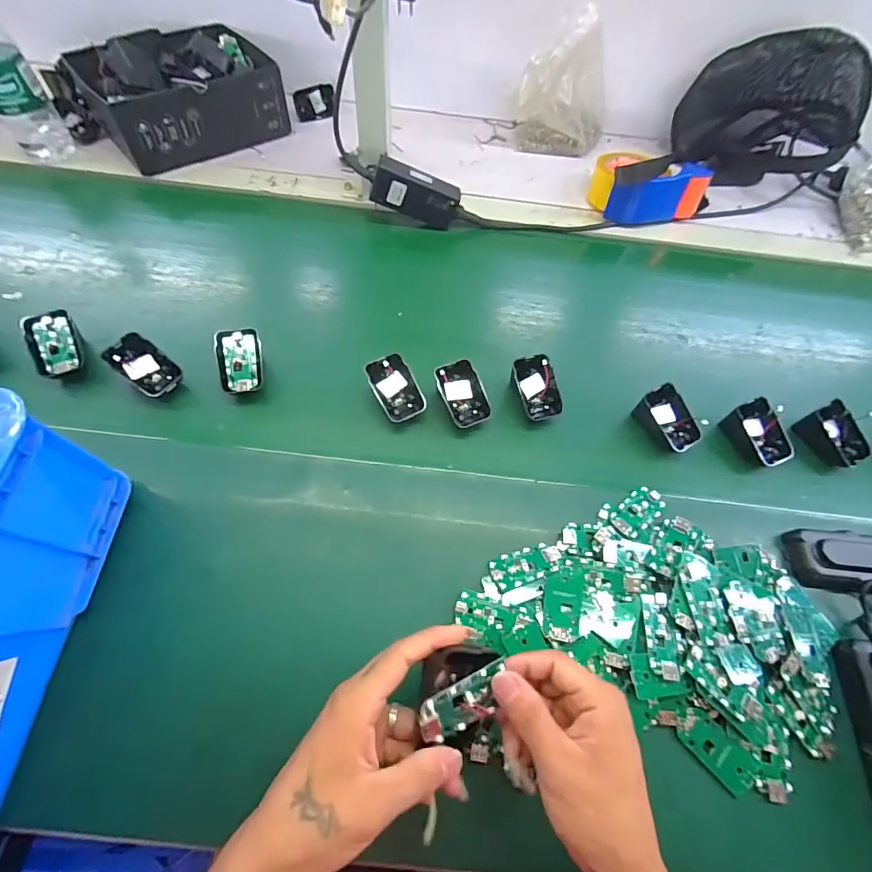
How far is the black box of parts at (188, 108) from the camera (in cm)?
65.3
